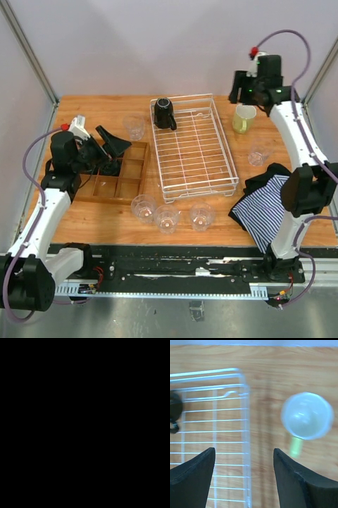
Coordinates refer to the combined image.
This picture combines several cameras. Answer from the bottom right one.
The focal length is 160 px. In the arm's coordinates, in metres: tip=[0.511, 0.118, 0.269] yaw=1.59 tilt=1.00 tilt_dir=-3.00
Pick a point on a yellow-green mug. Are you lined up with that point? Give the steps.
Yellow-green mug: pixel (307, 416)
Spot straight below the gripper: (266, 451)
Gap right in the picture ≈ 0.083 m
Gap up in the picture ≈ 0.063 m
Picture right, in the arm's axes = (cos(yaw), sin(yaw)) = (cos(1.59), sin(1.59)) = (-0.019, 1.000)
Picture up, in the arm's axes = (-sin(yaw), cos(yaw)) = (-1.000, -0.019)
Move = gap right · picture right + gap up · picture up = 0.083 · (-0.019, 1.000) + 0.063 · (-1.000, -0.019) = (-0.065, 0.082) m
Goal = tip + move = (0.511, 0.118) + (-0.065, 0.082) = (0.446, 0.200) m
Length of the move = √((-0.065)² + 0.082²) = 0.105 m
Lined up (within 0.02 m)? 0.105 ≥ 0.02, so no
